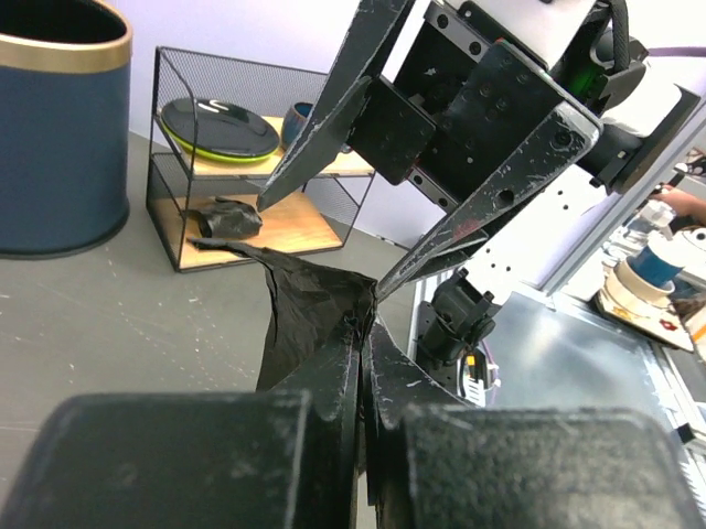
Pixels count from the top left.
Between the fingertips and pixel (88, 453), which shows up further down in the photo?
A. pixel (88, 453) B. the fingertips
A
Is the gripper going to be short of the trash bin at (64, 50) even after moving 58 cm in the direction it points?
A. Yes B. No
B
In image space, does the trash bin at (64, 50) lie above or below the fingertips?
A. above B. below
A
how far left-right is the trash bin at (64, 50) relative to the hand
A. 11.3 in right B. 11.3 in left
B
